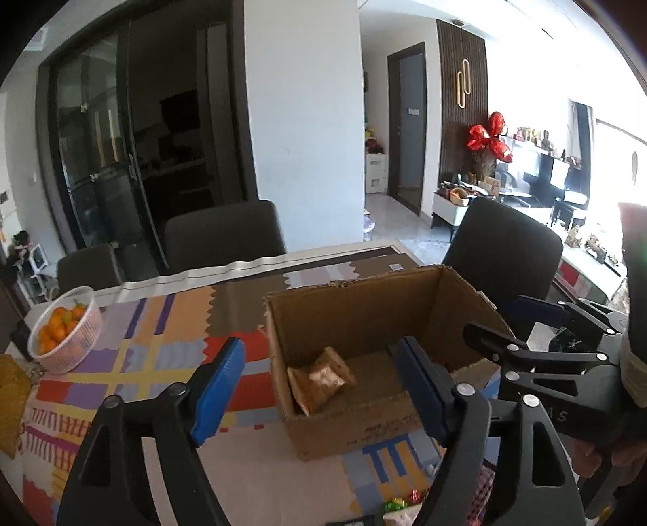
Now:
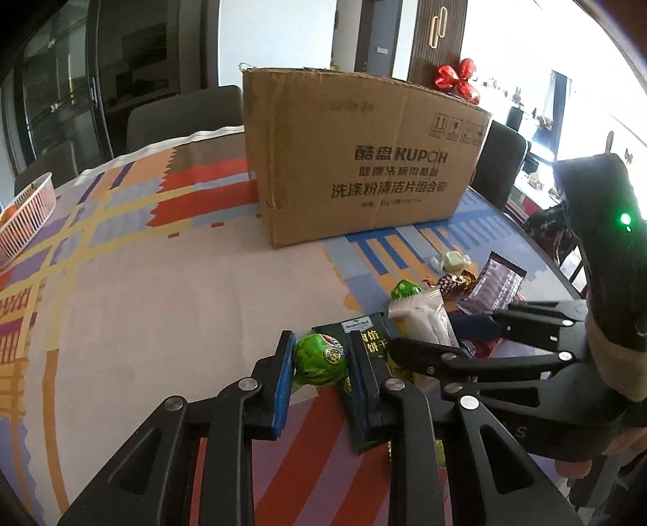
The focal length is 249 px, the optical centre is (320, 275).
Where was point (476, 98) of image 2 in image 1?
[509, 156]
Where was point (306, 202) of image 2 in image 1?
[326, 450]
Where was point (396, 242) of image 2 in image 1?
[403, 449]
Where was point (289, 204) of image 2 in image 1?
[313, 453]
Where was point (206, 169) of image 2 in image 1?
[245, 339]
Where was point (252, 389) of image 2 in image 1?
out of view
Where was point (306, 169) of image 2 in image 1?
[324, 444]
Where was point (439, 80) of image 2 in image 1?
[472, 142]
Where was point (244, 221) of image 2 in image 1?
[281, 427]
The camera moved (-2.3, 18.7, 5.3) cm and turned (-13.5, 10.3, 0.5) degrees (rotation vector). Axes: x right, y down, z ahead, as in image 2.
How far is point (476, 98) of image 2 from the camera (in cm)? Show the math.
Match in image 1: (509, 156)
Lens distortion: too large to triangulate
Depth by eye ~ 166.5 cm
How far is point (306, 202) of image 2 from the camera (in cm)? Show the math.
Match in image 1: (326, 450)
Lens distortion: too large to triangulate
Depth by eye ~ 19.4 cm
